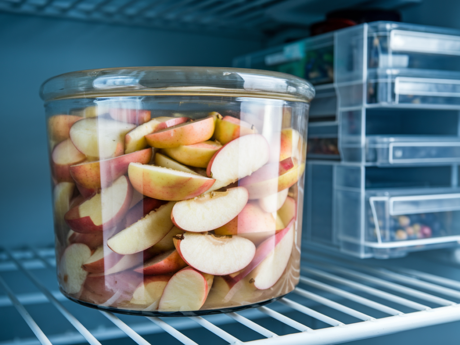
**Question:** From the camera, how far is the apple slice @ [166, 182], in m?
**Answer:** 0.541

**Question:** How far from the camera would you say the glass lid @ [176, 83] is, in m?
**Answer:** 0.557

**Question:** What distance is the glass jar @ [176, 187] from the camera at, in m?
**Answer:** 0.543

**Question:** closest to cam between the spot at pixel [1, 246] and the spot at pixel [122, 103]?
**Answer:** spot at pixel [122, 103]

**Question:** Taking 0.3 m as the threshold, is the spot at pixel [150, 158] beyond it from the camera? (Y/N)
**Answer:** Y

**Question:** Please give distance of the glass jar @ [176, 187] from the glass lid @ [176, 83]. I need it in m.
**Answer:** 0.084

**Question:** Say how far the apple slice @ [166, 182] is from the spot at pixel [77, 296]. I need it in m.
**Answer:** 0.141

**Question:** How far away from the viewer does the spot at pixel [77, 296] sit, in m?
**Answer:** 0.600

